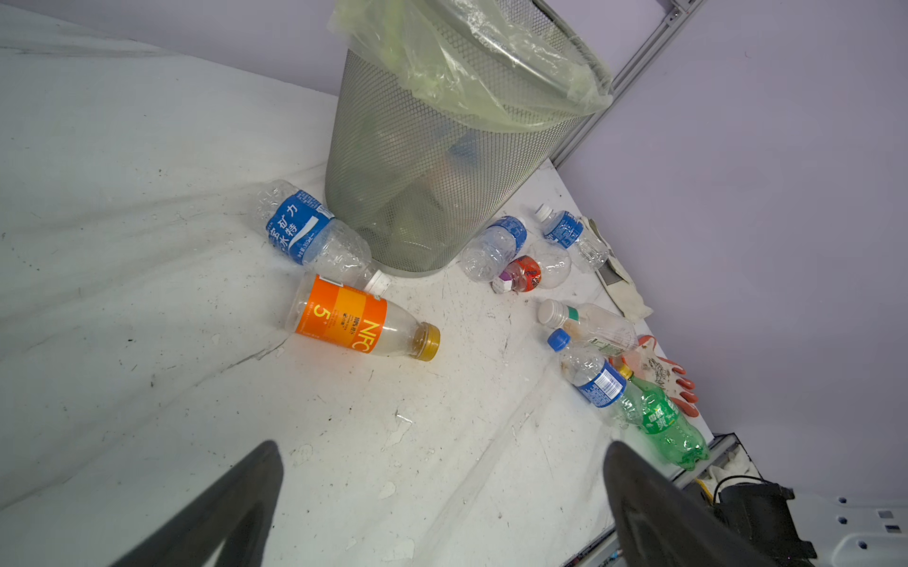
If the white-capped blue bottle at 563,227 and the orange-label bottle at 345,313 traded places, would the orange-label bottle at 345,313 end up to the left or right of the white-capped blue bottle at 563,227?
right
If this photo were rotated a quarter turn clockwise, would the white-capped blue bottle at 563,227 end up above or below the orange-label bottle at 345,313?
below
